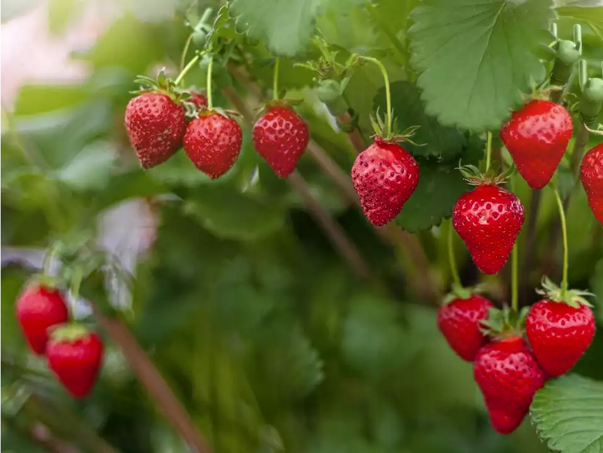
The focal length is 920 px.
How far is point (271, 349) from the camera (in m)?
0.479
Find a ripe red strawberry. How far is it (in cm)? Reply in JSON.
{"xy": [508, 381], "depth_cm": 33.0}
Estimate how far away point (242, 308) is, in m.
0.480
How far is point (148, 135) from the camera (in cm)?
32.7
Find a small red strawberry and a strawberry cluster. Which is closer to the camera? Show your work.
Small red strawberry: at (488, 222), depth ≈ 30.1 cm
Strawberry cluster: at (59, 337), depth ≈ 41.9 cm
Depths: 30.1 < 41.9
Answer: small red strawberry
